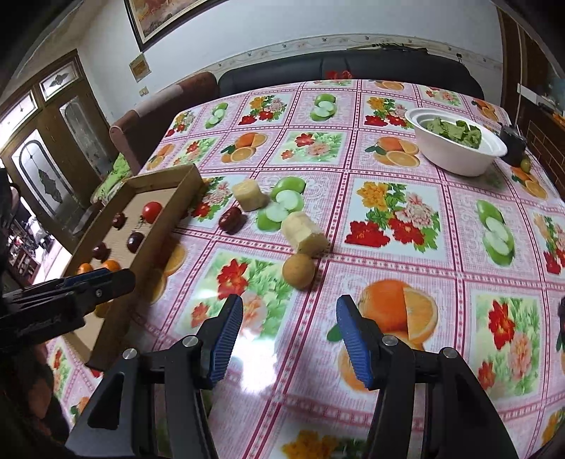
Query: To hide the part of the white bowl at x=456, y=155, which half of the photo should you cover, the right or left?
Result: right
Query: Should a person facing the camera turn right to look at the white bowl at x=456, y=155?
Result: no
